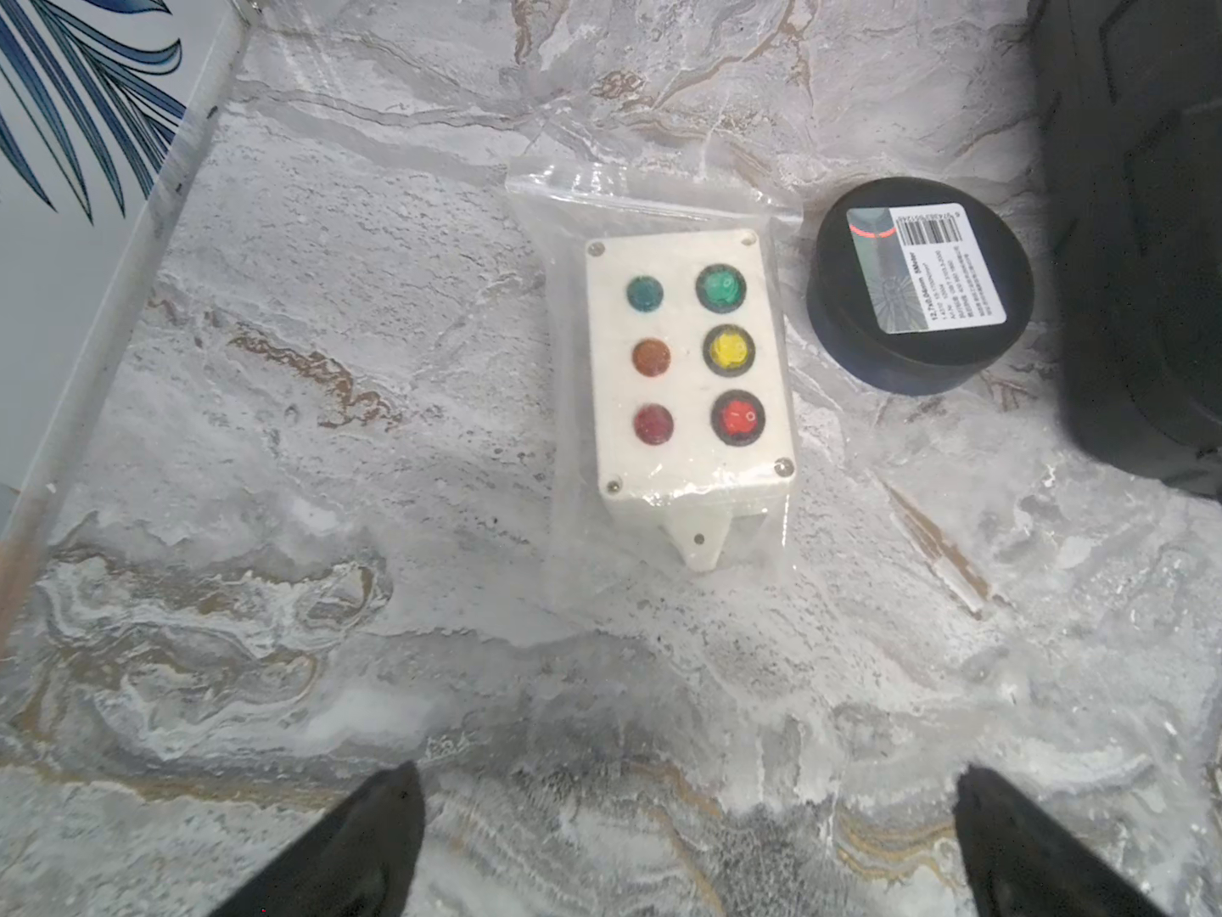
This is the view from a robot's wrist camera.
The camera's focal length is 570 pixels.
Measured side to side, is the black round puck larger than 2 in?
yes

